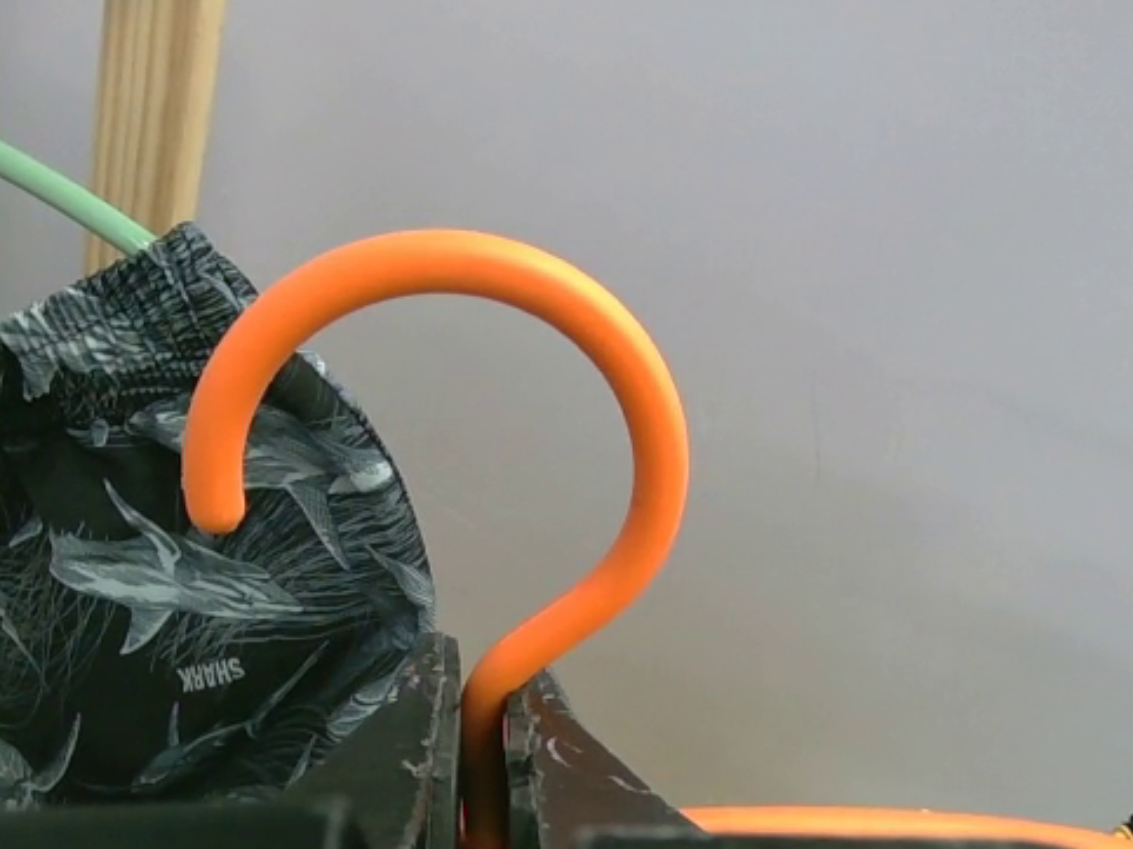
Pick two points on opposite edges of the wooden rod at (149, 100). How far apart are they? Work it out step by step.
Physical span ≈ 4.8 cm
Edge pixels: (98, 95), (210, 106)
Apparent span = √((210 - 98)² + (106 - 95)²) = 113 px
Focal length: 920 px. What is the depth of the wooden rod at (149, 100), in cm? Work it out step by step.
Depth = focal length · physical span / apparent span = 920 · 4.8 / 113 = 39.1 cm
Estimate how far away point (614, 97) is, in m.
0.45
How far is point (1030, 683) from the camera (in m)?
0.52
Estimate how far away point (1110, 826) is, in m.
0.55
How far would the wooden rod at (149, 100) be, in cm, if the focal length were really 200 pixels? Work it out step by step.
Depth = focal length · physical span / apparent span = 200 · 4.8 / 113 = 8.5 cm
